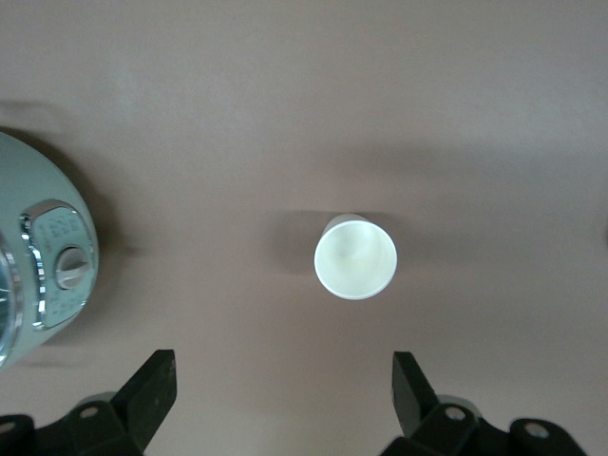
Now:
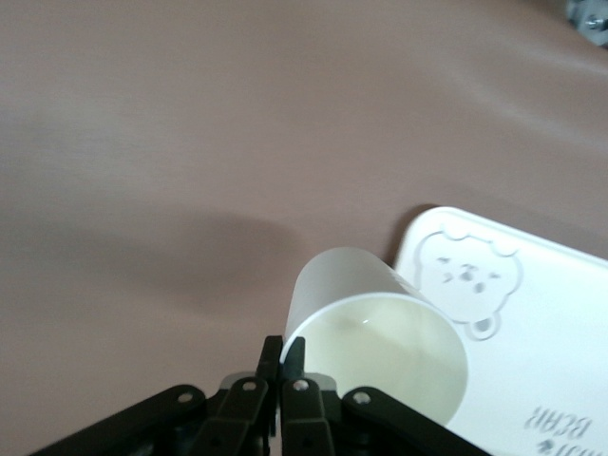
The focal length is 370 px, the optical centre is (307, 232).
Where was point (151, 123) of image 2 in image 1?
[456, 51]
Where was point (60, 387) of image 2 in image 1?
[414, 255]
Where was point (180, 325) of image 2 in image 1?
[490, 197]
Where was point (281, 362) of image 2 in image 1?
on the gripper
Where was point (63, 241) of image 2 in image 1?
[404, 154]
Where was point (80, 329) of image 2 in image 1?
[422, 214]
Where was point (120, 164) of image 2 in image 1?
[437, 88]
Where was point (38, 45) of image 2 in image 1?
[371, 14]
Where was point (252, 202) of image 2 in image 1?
[535, 94]
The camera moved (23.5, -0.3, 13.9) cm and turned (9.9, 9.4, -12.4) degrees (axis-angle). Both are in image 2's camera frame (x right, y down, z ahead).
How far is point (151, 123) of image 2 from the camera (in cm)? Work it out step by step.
In image 1: (456, 51)
Lens distortion: small
Without the rotation = (456, 51) rotated by (-9.9, -9.4, 12.4) degrees = (408, 157)
Disparity in x = 408 − 151 = 257 px
Pixels from centre = 408 − 307 = 101 px
Depth = (focal length × move right − pixels from centre × move ahead) / disparity = (370 × 23.5 − 101 × 13.9) / 257 = (8695 − 1403.9) / 257 = 7291.1 / 257 = 28.4 cm
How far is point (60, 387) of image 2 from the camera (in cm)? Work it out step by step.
In image 1: (414, 255)
Lens distortion: small
Without the rotation = (414, 255) rotated by (-9.9, -9.4, 12.4) degrees = (339, 335)
Disparity in x = 339 − 60 = 279 px
Pixels from centre = 339 − 307 = 32 px
Depth = (focal length × move right − pixels from centre × move ahead) / disparity = (370 × 23.5 − 32 × 13.9) / 279 = (8695 − 444.8) / 279 = 8250.2 / 279 = 29.6 cm
